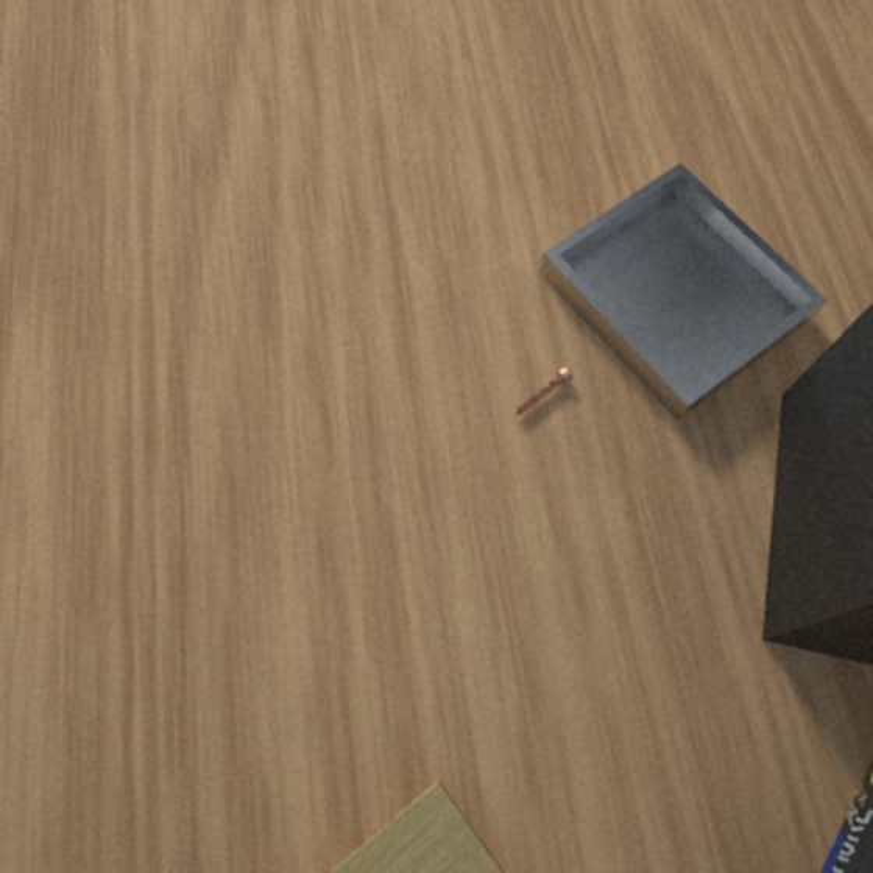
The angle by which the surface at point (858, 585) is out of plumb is 0 deg.
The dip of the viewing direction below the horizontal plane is 69 deg.
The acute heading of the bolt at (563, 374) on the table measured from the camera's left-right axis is 39 deg.
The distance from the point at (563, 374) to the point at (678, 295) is 5.7 centimeters.
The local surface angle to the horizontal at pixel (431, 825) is 0 deg.
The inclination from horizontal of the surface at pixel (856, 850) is 41 deg.
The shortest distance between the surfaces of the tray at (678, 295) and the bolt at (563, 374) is 2.0 centimeters.
